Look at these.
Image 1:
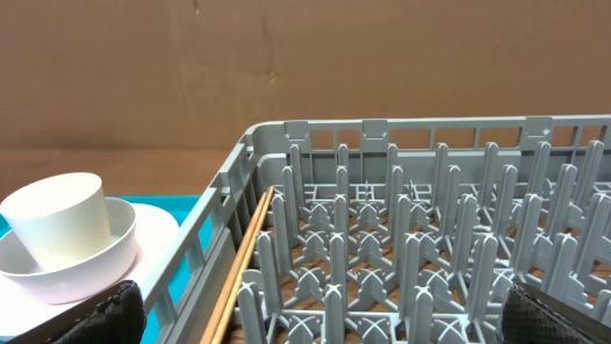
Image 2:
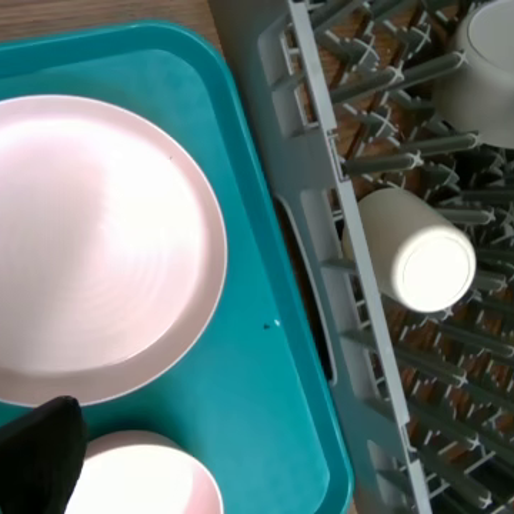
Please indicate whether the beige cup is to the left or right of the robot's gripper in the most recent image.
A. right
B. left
A
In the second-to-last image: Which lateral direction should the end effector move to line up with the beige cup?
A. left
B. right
A
